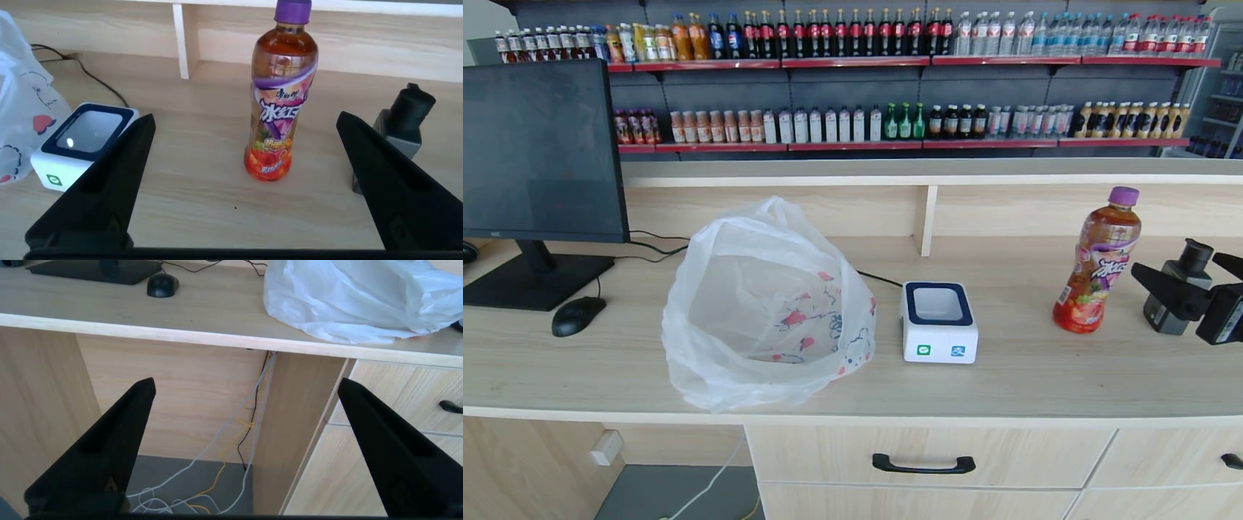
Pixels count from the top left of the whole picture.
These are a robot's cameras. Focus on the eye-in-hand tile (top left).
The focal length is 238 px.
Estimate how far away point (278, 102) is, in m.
0.222
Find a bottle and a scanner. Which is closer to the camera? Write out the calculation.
Bottle: at (281, 94), depth ≈ 21.5 cm
Scanner: at (82, 144), depth ≈ 28.6 cm
Compare the depths: 21.5 < 28.6
Answer: bottle
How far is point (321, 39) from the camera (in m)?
0.520
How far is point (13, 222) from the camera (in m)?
0.271
